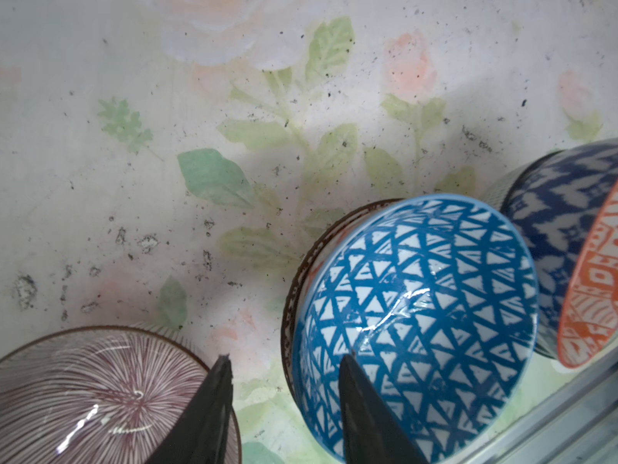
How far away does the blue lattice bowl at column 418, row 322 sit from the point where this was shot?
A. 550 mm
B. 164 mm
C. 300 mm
B
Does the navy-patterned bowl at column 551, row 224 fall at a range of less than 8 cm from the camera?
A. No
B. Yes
A
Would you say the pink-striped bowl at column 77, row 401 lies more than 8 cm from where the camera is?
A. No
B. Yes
B
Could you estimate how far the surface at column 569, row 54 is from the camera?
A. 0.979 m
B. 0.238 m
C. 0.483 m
B
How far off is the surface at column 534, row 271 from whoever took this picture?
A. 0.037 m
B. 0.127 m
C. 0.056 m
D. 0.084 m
B
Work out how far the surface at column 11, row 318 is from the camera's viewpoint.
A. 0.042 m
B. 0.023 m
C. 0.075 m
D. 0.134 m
D
